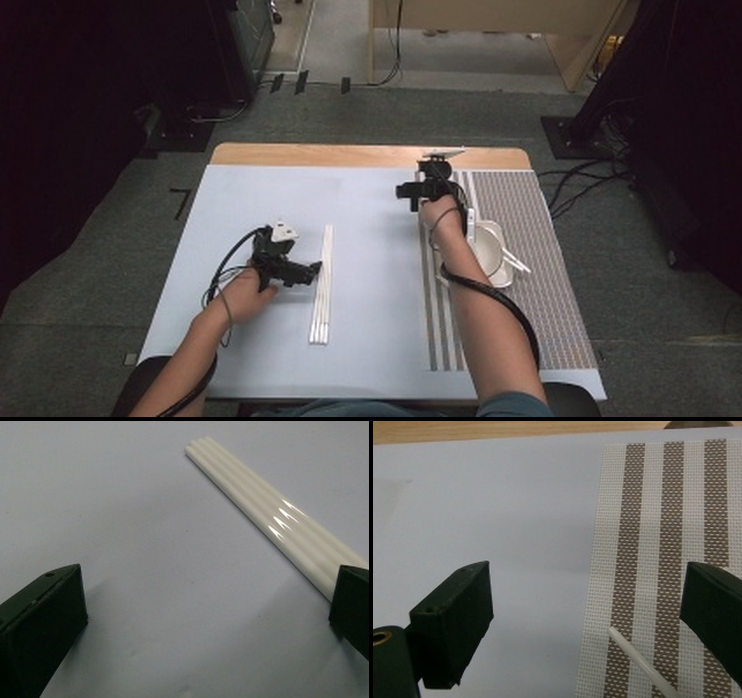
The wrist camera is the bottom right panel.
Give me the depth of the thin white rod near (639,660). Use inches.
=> ~4.8 inches.
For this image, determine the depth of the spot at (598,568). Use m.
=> ~0.142 metres.
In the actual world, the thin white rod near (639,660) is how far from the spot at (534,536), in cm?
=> ~9.2 centimetres.
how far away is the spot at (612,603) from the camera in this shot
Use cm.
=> ~13.5 centimetres.
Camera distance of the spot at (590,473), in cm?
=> ~16.0 centimetres.
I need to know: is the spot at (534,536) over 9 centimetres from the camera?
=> Yes.
